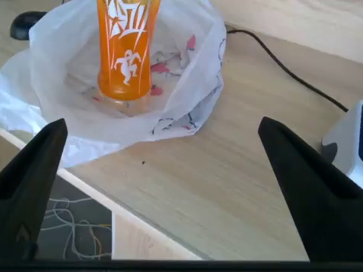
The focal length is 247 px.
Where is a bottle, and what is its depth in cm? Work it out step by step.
Location: (125, 45)
Edge pixels: (100, 50), (150, 50)
Size in the image = 150 - 100 = 50 px
True size ≈ 5.5 cm
Depth = focal length * true size / size in the image = 247 * 5.5 / 50 = 27.2 cm
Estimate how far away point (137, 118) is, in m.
0.26
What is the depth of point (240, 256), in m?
0.23
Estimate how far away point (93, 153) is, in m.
0.25
